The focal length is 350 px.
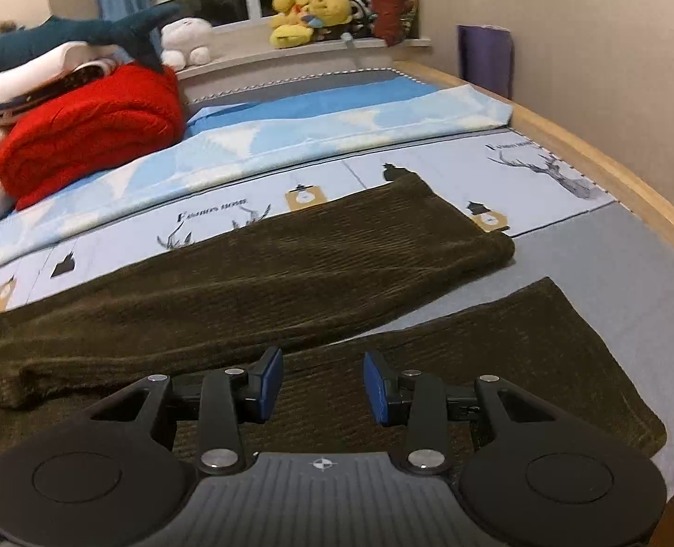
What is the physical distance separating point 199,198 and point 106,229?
0.643ft

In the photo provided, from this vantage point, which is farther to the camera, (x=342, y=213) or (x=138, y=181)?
(x=138, y=181)

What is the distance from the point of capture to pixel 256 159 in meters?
0.66

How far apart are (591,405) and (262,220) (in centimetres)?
45.6

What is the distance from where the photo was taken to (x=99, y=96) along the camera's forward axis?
2.076 ft

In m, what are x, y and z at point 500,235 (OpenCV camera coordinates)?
(0.205, -0.048, 0.407)

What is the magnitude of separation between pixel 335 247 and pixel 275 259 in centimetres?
7.4

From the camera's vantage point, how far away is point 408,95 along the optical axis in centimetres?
95.3

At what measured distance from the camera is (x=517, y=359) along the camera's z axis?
28.9 centimetres

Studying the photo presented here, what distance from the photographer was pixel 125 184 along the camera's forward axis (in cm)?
67.3

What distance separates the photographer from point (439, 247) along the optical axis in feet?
1.36

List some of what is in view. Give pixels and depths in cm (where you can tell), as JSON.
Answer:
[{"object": "red folded blanket", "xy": [93, 124], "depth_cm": 64.7}, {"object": "pants", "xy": [308, 260], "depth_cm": 41.0}, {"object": "printed bedsheet", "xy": [421, 166]}]

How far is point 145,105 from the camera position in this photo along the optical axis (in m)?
0.69

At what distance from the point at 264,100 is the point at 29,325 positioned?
0.94 metres

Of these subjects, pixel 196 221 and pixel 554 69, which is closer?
pixel 196 221

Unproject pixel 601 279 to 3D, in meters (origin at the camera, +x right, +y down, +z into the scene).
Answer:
(0.338, 0.006, 0.358)

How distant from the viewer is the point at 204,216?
53.6 centimetres

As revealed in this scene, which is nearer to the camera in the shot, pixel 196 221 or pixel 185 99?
pixel 196 221
